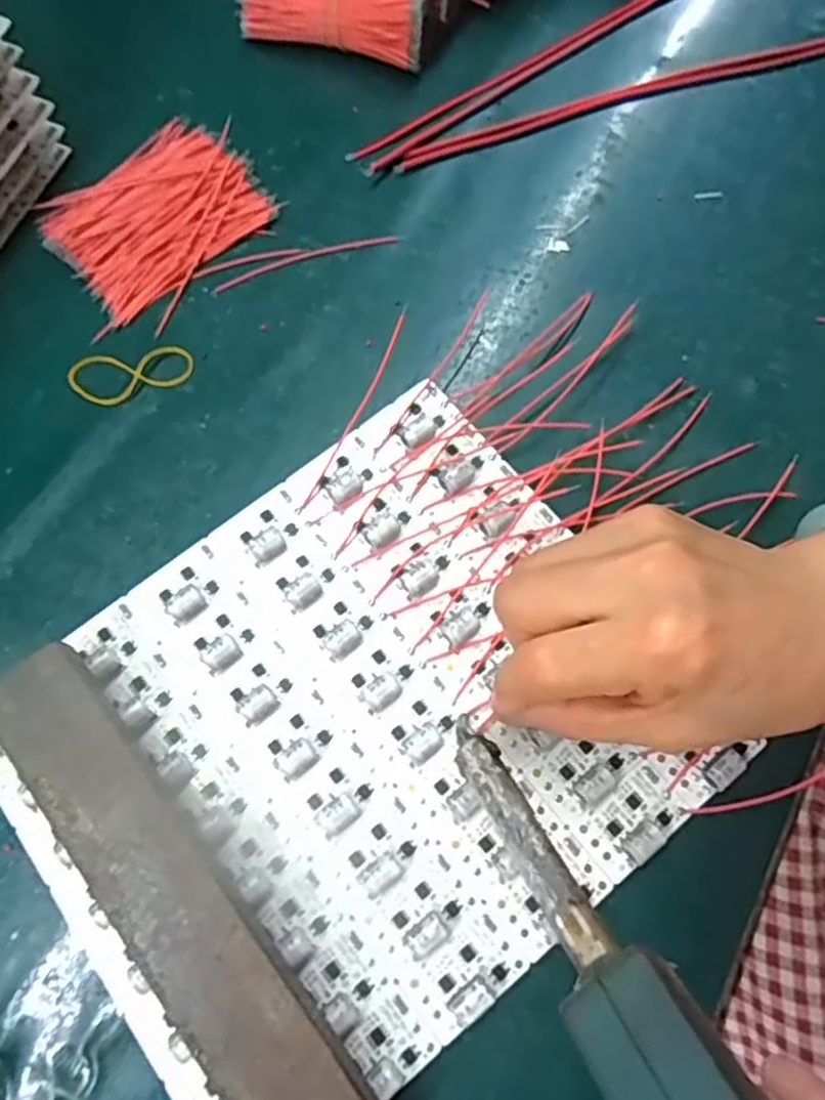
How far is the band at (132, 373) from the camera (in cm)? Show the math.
Edge pixels: (67, 384), (194, 368)
Actual size ≈ 5.8 cm
Size in the image = √((194 − 67)² + (384 − 368)²) = 128 px
Focal length ≈ 750 px
Distance = focal length × actual size ÷ size in the image = 750 × 5.8 ÷ 128 = 34.0 cm
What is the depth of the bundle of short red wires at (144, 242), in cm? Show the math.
Edge pixels: (77, 275), (248, 164)
Actual size ≈ 10.0 cm
Size in the image = √((248 − 77)² + (275 − 164)²) = 204 px
Distance = focal length × actual size ÷ size in the image = 750 × 10.0 ÷ 204 = 36.8 cm
